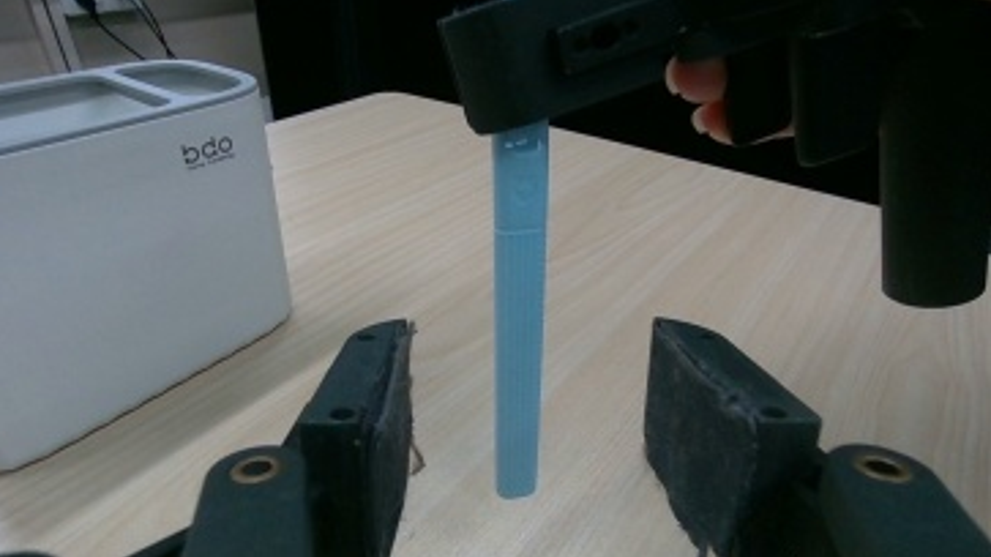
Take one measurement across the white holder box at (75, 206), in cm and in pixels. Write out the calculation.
Actual size ≈ 13.8 cm
Edges: (56, 78), (108, 421)
Size in pixels = sqrt((108 - 56)^2 + (421 - 78)^2) = 347 px
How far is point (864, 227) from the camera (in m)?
0.399
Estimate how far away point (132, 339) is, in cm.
22.5
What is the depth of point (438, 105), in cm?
61.2
